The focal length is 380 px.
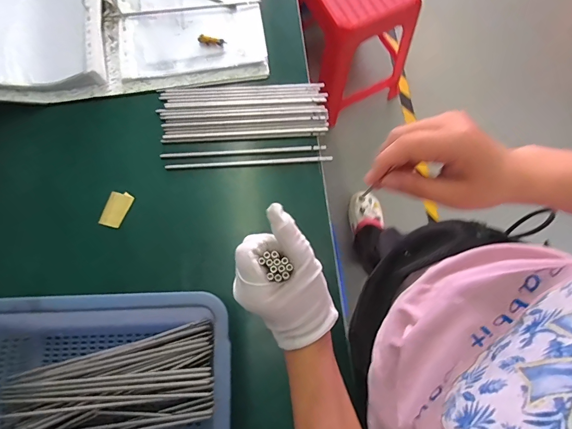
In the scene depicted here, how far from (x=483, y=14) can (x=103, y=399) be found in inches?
74.55

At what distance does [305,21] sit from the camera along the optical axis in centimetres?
104.4

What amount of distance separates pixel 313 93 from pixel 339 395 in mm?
435

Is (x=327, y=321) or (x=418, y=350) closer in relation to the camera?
(x=327, y=321)

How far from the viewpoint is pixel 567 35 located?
147.0 centimetres

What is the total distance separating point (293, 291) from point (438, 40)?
1843 mm

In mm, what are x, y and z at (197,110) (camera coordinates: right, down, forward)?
(-136, -160, 580)

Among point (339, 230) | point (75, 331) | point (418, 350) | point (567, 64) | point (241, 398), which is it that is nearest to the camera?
point (418, 350)

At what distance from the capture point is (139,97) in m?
0.596

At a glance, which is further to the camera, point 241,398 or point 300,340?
point 241,398

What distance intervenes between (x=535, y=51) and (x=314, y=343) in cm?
175.7

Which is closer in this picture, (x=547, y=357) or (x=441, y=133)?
(x=547, y=357)

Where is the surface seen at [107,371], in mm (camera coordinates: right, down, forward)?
(-224, 197, 470)

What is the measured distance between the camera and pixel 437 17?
5.590 feet

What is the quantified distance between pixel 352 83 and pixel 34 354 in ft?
4.162

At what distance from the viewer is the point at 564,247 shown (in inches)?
17.32

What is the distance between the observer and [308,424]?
31.0 cm

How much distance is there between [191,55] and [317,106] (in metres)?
0.220

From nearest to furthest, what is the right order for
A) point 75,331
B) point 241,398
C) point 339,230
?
point 75,331
point 241,398
point 339,230

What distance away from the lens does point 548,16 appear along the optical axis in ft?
4.825

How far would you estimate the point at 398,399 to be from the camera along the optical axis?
1.156 feet

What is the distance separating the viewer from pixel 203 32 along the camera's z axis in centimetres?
61.0

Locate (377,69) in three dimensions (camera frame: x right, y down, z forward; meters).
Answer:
(0.333, -0.528, 1.363)
